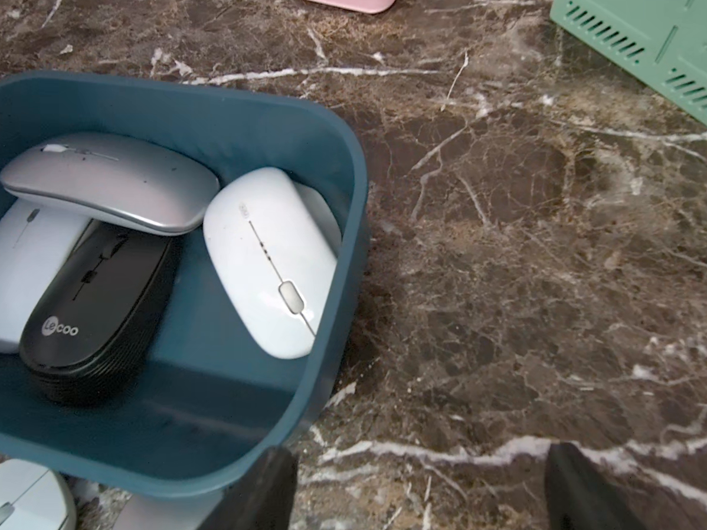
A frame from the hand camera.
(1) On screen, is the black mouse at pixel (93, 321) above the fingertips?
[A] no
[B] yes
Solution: [B]
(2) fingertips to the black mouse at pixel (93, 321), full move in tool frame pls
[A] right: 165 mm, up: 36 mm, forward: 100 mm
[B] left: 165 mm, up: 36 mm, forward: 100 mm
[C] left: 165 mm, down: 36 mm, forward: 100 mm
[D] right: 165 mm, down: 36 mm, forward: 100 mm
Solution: [C]
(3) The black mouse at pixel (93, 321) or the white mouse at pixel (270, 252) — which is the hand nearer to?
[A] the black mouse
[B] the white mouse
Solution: [B]
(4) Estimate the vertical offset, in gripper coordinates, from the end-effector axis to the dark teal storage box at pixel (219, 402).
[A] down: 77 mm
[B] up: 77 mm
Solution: [A]
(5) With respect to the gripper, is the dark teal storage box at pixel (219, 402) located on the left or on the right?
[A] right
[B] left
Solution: [B]
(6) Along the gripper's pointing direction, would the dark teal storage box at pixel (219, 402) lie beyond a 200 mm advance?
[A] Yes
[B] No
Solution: [B]
